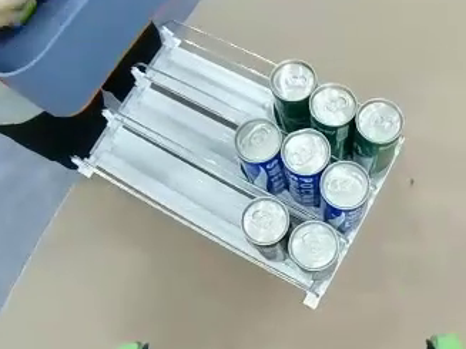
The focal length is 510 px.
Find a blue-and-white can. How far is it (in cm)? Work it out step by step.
Location: (257, 138)
Opposite edges: (239, 159), (279, 155)
Span in the image = sqrt((279 - 239)^2 + (159 - 155)^2) = 40 px
True span ≈ 4.2 cm
Distance from the camera = focal length * true span / span in the image = 510 * 4.2 / 40 = 53.5 cm
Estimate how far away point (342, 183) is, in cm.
51.8
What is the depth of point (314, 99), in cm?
54.5
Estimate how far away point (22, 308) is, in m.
0.644
